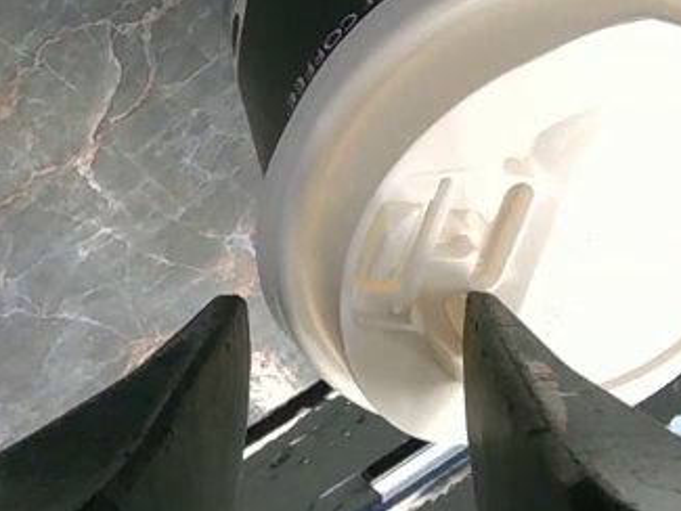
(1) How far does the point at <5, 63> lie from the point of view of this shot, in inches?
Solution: about 8.5 inches
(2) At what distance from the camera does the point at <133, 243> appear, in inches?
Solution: about 9.9 inches
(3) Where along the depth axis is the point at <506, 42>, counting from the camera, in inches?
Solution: about 4.6 inches
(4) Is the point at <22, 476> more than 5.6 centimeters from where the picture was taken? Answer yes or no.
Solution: yes
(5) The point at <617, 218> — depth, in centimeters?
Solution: about 13.7 centimeters
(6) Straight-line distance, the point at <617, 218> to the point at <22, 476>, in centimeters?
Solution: about 9.3 centimeters
